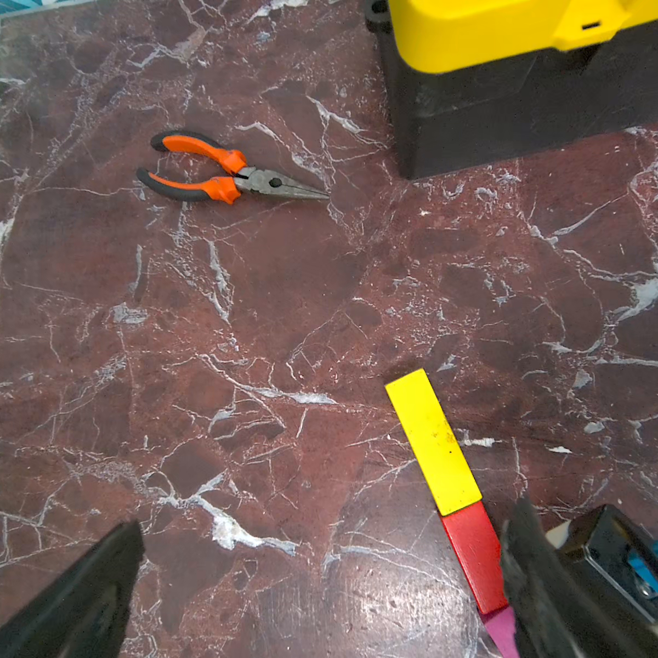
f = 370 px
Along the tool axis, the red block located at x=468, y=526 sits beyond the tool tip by 10.1 cm.
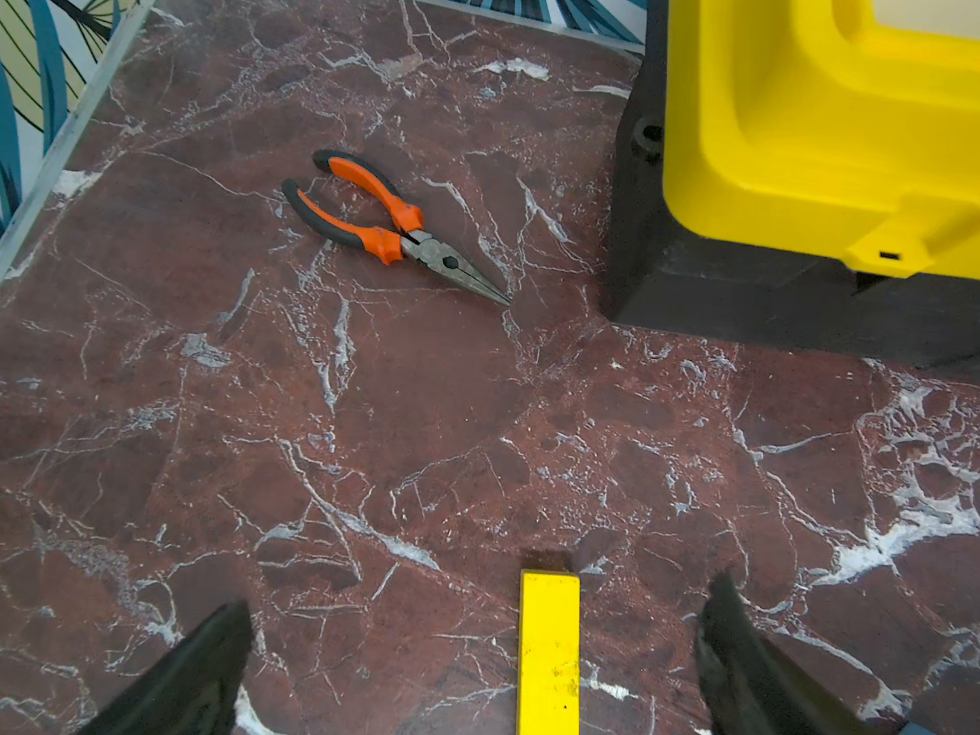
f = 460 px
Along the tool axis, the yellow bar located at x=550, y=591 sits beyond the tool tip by 10.1 cm.
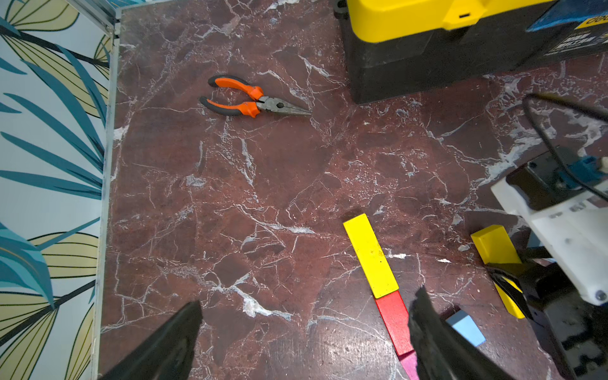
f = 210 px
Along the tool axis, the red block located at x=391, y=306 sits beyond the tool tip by 10.0 cm.
